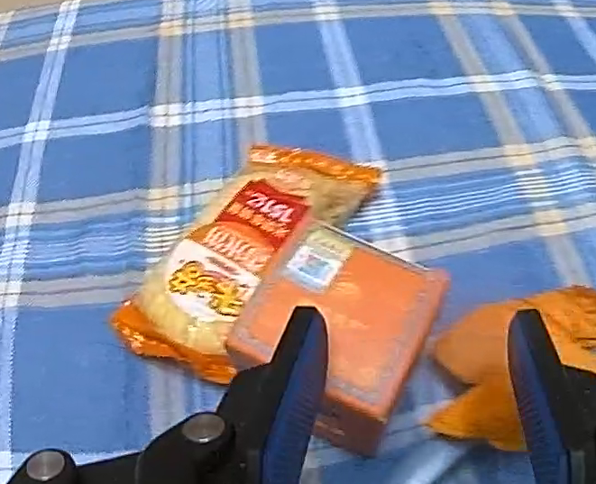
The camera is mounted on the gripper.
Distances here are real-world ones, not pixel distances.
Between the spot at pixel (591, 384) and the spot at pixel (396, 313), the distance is 5.8 centimeters.
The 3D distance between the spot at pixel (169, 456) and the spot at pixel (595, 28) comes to 33.2 centimeters.
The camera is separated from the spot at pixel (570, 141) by 23.3 centimeters.
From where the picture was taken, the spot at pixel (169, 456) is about 7.6 centimeters away.
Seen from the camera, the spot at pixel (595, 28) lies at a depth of 28.6 centimeters.
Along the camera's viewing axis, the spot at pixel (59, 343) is 18.7 centimeters out.
